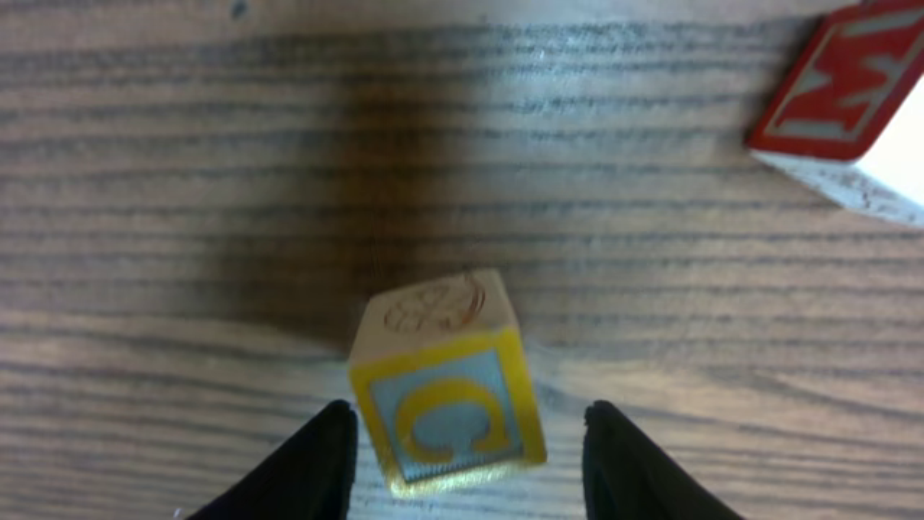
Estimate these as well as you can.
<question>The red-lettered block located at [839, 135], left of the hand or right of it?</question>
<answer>right</answer>
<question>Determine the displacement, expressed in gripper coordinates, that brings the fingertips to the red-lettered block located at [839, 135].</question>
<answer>right 0.064 m, then up 0.057 m, then forward 0.008 m</answer>
